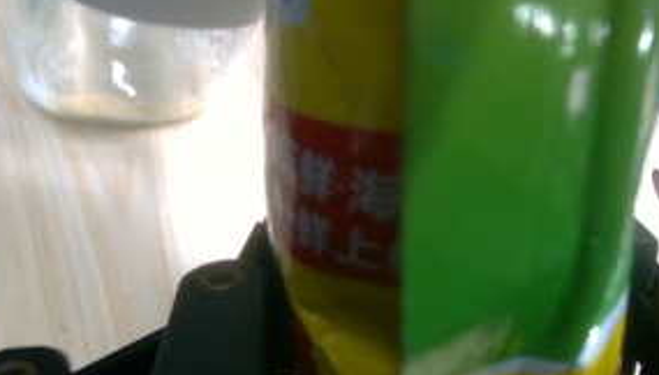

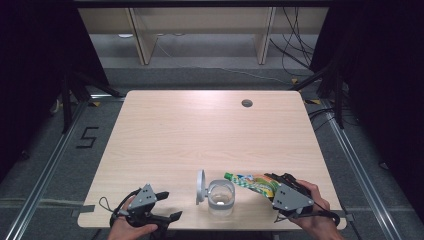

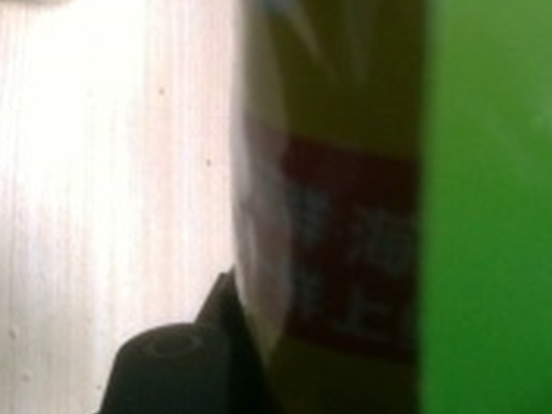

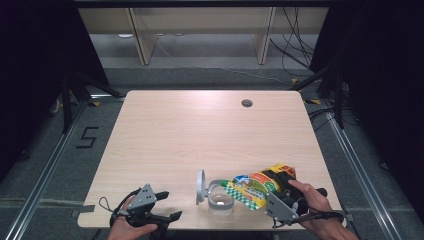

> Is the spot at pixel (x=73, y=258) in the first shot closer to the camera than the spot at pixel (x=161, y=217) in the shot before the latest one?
Yes.
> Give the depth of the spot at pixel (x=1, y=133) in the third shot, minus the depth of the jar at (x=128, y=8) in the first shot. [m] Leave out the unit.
0.062
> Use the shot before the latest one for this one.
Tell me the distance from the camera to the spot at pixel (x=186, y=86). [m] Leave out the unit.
0.245
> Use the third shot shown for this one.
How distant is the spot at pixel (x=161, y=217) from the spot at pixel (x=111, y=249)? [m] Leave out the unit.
0.020
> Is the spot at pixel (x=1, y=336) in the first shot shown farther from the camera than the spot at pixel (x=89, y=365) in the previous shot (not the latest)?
No.
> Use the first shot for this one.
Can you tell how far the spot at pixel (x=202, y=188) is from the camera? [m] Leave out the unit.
0.209
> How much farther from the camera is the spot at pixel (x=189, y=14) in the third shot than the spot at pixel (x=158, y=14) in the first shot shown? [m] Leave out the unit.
0.105
